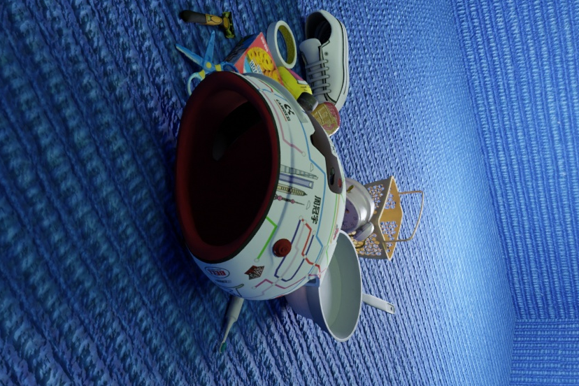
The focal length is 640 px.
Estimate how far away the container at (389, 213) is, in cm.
150.9
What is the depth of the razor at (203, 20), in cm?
103.9
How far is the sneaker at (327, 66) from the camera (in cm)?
135.3
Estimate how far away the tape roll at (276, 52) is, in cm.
126.6
